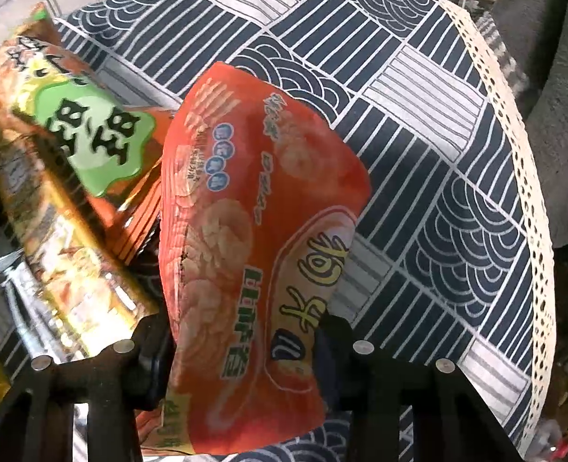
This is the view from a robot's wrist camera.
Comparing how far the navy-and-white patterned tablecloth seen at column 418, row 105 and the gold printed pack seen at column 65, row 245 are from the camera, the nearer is the gold printed pack.
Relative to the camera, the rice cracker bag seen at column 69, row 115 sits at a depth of 9 cm.
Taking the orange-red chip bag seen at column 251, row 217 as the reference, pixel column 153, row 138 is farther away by 3 cm.
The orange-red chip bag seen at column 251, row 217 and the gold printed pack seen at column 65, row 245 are 10 cm apart.
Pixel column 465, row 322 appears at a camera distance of 15 cm.
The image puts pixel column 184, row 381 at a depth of 7 cm.
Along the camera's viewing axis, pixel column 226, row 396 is 8 cm out.
